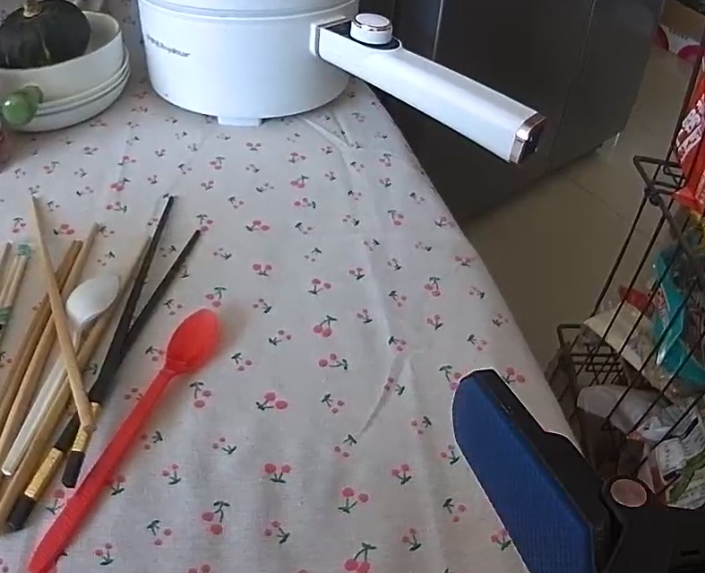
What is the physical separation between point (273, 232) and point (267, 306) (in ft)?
0.240

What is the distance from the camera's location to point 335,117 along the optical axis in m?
0.530

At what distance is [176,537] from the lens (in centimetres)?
24.3

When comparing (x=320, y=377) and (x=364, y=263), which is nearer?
(x=320, y=377)

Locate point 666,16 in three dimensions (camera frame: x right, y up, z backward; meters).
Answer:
(1.498, 1.114, -1.997)

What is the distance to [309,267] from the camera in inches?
15.27

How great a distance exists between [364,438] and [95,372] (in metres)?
0.160

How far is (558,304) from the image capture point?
837 millimetres

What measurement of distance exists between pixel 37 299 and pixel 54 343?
4.4 cm

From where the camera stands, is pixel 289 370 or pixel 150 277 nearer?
pixel 289 370

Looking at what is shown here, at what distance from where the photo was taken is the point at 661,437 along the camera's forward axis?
329mm

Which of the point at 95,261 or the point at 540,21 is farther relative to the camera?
the point at 540,21

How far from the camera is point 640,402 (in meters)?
0.382

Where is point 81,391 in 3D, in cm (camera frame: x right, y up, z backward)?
(-14.3, -6.0, -26.9)

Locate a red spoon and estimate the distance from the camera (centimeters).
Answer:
(133, 432), 27.3 centimeters

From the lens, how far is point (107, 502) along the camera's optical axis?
9.74 inches

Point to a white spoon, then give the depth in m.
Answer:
[84, 316], 0.311 m

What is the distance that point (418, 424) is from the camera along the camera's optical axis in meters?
0.310

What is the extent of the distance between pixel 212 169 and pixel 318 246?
0.410 ft
